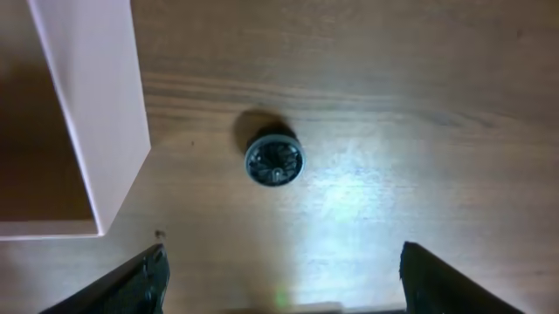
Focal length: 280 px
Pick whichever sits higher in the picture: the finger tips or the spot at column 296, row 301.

the finger tips

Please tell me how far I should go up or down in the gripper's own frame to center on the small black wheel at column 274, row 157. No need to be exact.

down 0.03 meters

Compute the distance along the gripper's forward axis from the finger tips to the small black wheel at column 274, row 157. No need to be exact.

0.14 meters

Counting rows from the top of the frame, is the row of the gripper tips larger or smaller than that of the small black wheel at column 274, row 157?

larger

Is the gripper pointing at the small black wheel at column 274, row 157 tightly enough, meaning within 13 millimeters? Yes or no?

no

